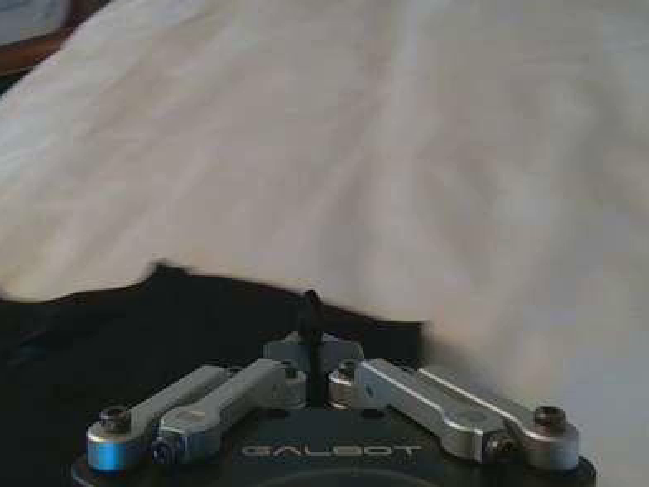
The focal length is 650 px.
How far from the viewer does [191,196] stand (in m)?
0.547

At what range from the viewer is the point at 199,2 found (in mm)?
1129

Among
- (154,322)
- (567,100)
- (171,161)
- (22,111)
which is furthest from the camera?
(22,111)

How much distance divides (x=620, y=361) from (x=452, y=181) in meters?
0.185

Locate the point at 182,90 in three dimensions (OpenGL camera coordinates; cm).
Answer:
(-17.1, 18.5, -76.4)

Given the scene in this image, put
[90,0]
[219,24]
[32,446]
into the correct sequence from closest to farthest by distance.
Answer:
[32,446] < [219,24] < [90,0]

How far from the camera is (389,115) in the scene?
22.78 inches

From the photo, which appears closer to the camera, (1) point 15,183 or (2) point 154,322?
(2) point 154,322

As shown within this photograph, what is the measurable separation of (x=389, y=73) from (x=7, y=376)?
448 mm

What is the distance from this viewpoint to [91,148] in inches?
26.81

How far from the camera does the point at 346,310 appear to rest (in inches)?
15.72

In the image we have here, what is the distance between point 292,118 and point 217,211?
15.5 centimetres

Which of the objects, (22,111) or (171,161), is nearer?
(171,161)

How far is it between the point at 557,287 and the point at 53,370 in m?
0.305

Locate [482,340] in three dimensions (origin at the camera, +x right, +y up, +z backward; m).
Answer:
(0.083, -0.051, -0.354)

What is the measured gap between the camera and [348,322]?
1.258 feet

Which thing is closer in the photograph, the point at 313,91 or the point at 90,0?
the point at 313,91

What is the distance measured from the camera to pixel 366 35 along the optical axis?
2.529ft

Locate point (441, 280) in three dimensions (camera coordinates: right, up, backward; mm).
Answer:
(69, -22, -397)

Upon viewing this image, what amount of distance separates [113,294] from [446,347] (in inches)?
8.92

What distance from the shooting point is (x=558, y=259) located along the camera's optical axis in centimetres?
38.6

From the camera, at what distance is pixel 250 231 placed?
0.483 meters

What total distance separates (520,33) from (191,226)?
1.247 feet
